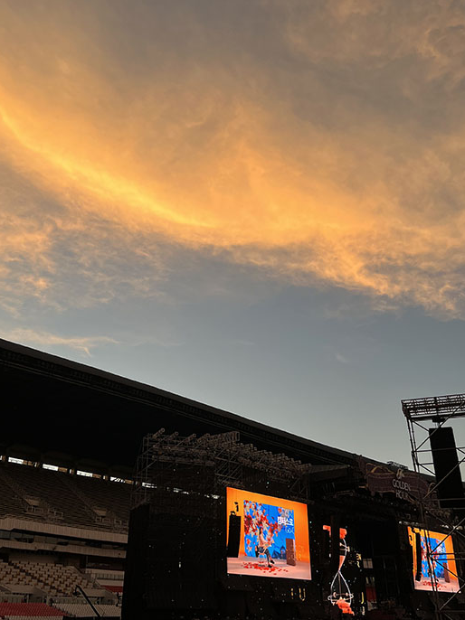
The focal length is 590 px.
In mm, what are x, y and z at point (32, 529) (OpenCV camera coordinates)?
(-16132, 17750, 47571)

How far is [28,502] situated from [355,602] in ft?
91.5

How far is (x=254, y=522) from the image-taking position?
3534 cm

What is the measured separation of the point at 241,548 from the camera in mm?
33935

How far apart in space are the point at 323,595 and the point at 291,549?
15.3 feet

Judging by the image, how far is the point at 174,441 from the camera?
3629cm

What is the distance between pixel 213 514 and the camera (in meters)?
34.2

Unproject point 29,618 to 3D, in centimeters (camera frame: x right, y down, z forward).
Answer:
(-1283, 1957, 3748)

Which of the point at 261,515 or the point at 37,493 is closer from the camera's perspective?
the point at 261,515

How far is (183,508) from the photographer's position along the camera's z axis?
113 feet

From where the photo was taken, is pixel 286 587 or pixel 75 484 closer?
pixel 286 587

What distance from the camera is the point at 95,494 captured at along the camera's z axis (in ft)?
193

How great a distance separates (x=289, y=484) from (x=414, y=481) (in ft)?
38.7

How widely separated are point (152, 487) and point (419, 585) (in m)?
25.8

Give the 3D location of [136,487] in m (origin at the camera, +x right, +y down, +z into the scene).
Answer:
(-6.16, 11.42, 37.86)

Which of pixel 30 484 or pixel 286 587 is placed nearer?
pixel 286 587

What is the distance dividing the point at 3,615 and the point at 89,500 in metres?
20.7

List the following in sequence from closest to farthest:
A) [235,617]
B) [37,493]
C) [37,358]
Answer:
[235,617], [37,358], [37,493]

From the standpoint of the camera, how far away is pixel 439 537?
51.8 meters

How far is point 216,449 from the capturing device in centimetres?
3655

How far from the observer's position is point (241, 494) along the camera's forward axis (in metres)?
35.1

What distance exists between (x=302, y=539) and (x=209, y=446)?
953 cm

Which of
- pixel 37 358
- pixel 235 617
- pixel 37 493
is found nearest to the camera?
pixel 235 617
